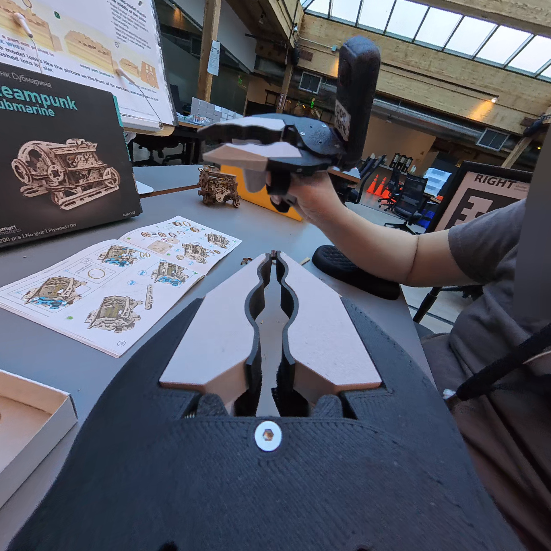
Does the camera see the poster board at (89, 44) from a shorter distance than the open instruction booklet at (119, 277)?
No.
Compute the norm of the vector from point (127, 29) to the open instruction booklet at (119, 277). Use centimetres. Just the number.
44.2
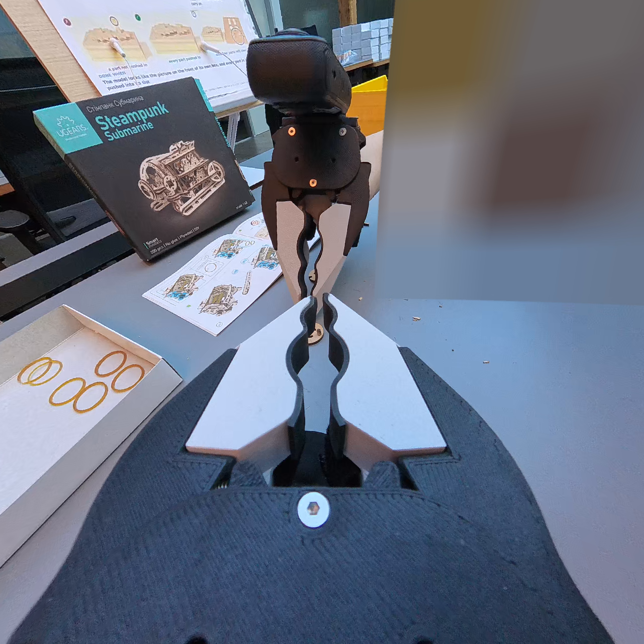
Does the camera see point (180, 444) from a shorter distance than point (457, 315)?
Yes.
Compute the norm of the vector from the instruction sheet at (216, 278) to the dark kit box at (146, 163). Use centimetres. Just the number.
17.7
